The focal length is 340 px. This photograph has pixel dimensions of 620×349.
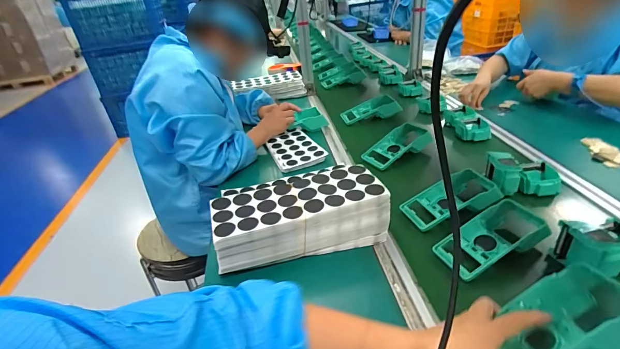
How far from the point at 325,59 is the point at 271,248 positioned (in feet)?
4.567

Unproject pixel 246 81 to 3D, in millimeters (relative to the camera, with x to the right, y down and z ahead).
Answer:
(-259, -380, 1375)

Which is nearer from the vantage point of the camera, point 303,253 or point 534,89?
point 303,253

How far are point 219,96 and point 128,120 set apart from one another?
0.228 m

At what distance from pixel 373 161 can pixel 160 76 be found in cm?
53.9

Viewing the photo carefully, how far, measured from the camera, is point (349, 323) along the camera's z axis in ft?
1.177

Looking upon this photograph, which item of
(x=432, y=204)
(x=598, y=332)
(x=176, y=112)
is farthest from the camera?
(x=176, y=112)

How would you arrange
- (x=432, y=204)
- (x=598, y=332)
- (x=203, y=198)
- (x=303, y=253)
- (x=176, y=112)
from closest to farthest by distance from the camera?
1. (x=598, y=332)
2. (x=303, y=253)
3. (x=432, y=204)
4. (x=176, y=112)
5. (x=203, y=198)

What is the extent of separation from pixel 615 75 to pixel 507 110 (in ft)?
0.847

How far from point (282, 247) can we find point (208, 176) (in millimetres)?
343

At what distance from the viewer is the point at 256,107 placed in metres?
1.098

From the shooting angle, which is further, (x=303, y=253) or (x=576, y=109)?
(x=576, y=109)

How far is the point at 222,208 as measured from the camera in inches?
23.36

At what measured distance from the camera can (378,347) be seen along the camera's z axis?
341 millimetres

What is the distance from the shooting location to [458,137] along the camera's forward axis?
3.045 ft

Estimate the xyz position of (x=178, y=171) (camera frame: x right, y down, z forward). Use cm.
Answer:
(-32.6, -0.8, 83.3)

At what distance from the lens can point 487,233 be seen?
0.595m

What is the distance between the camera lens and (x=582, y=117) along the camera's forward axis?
3.283 feet

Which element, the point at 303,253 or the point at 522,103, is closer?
the point at 303,253

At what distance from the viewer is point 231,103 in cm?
94.7

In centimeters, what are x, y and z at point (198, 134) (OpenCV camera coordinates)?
(-25.7, -9.2, 77.8)

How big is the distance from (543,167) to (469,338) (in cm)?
55.6

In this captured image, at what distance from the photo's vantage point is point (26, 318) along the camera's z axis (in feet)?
0.648
